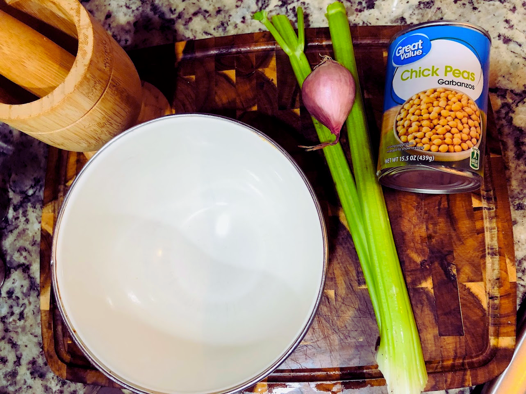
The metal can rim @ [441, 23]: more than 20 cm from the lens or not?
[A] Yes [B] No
A
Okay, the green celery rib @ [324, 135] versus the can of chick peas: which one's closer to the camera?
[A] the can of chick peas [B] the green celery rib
A
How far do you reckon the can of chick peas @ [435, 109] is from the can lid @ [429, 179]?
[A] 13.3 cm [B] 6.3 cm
B
